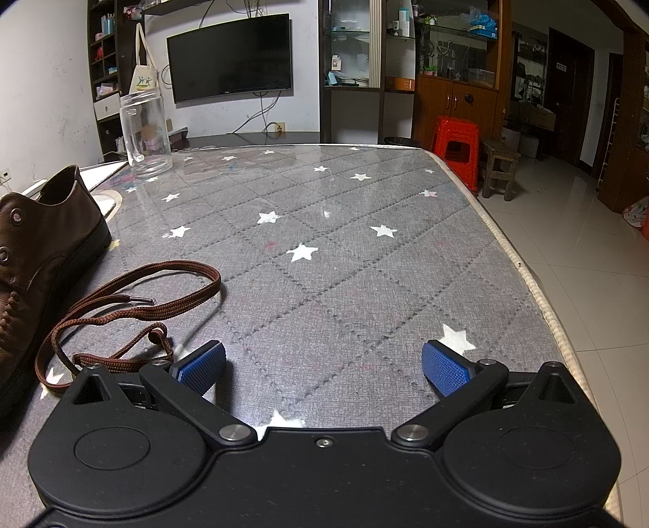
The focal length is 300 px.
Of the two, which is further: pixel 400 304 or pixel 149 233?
pixel 149 233

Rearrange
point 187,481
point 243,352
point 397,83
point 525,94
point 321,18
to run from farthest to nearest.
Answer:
point 525,94 > point 397,83 > point 321,18 > point 243,352 > point 187,481

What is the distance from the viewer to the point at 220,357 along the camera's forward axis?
130mm

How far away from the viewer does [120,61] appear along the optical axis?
62.34 inches

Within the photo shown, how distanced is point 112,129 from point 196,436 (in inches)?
120.87

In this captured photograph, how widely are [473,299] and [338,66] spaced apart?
6.178ft

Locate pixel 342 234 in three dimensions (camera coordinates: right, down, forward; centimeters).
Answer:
(1.5, -2.9, 25.4)

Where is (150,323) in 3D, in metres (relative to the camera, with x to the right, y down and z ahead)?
(-0.112, 0.035, 0.169)

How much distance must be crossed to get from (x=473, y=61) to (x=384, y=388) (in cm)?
277.4

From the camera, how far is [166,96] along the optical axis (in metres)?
2.07

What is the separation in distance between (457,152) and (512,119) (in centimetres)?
225.9

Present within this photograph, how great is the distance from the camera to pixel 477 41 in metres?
1.75

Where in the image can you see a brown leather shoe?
[36, 252]

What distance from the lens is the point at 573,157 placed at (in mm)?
3152

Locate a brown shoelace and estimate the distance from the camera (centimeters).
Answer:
(133, 300), 18.0 centimeters

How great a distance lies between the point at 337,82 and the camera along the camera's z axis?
165.4 centimetres

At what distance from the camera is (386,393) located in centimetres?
13.6

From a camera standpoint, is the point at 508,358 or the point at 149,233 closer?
the point at 508,358

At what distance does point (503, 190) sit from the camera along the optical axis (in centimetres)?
207.9
